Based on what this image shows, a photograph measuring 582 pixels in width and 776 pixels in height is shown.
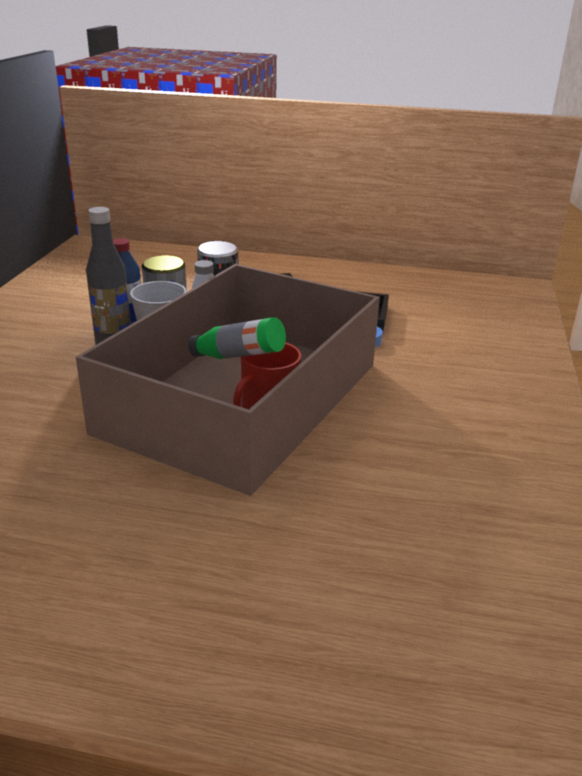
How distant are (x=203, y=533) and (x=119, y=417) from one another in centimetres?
20.8

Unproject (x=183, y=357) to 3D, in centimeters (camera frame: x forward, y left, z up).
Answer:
(114.2, 16.8, 4.8)

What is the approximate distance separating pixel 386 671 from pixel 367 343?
0.557 metres

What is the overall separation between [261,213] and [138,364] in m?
0.693

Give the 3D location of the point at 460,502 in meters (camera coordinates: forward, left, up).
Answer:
(0.884, -0.205, -0.139)

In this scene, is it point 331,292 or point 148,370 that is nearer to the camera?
point 148,370

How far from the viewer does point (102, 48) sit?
360.4 centimetres

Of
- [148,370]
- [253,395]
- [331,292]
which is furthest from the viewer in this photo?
[331,292]

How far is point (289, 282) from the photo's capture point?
1174mm

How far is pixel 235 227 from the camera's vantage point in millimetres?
1647

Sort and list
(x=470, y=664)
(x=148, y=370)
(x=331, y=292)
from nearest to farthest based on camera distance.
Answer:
1. (x=470, y=664)
2. (x=148, y=370)
3. (x=331, y=292)

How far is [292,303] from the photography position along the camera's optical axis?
3.902 feet

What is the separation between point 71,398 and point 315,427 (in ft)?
1.187

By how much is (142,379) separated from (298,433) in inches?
8.70

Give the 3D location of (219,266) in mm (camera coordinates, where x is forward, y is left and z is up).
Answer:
(1288, 127, 215)

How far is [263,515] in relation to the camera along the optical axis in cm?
85.5

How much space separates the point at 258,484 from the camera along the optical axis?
0.895 metres

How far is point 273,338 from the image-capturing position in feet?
3.075

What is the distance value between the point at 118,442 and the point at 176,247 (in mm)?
760

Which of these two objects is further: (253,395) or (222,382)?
(222,382)

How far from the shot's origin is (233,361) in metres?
1.168

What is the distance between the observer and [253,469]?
87.1 cm

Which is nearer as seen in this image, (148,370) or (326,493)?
(326,493)
